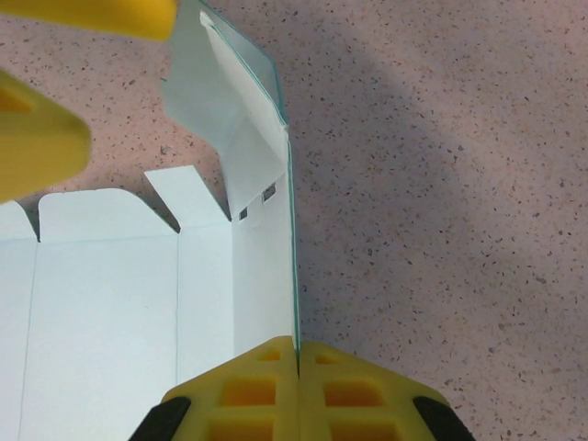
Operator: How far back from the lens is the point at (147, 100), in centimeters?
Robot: 27.4 cm, roughly.
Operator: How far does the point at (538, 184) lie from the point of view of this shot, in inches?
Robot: Looks like 10.3 in.
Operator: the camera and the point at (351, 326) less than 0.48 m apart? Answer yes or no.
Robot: Yes
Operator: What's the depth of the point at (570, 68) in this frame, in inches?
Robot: Around 11.1 in.
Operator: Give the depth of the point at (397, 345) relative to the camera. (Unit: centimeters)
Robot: That's 23.9 cm.
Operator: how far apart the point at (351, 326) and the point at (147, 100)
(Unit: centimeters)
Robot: Roughly 22.5 cm in a straight line.
